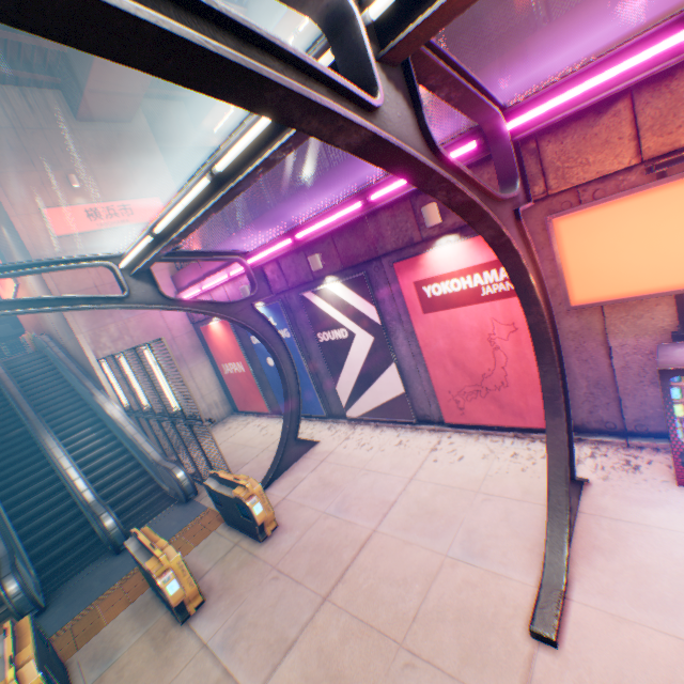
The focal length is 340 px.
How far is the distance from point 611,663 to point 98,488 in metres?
13.4

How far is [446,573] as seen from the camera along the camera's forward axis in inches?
211

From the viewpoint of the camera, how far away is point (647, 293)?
5.26 meters

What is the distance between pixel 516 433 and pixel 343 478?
167 inches

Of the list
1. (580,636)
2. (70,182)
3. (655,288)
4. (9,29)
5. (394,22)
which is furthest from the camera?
(70,182)

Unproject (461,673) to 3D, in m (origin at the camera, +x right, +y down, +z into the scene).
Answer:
(1.43, 3.98, 4.11)

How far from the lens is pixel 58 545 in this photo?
32.3ft

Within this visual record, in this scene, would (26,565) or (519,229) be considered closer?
(519,229)

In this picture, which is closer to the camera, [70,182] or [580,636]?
[580,636]

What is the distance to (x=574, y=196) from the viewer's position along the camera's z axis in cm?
557

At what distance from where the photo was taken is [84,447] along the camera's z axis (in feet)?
40.3

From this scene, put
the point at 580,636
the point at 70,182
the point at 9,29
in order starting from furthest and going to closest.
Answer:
the point at 70,182 → the point at 9,29 → the point at 580,636

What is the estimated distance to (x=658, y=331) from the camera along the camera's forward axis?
18.3ft

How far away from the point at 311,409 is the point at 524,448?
722 centimetres

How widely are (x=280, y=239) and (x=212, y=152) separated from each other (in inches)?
543

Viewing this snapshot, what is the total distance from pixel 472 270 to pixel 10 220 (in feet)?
52.1

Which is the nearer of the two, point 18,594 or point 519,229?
point 519,229

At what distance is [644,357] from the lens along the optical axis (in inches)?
229

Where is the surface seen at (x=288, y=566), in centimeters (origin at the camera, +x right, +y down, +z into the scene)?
(-104, 435, 661)

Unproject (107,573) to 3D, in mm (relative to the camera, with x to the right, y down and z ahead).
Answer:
(-5793, 5714, 8445)

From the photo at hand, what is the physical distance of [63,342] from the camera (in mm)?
15273

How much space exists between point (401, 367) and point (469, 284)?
306 cm

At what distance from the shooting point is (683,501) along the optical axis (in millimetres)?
5082
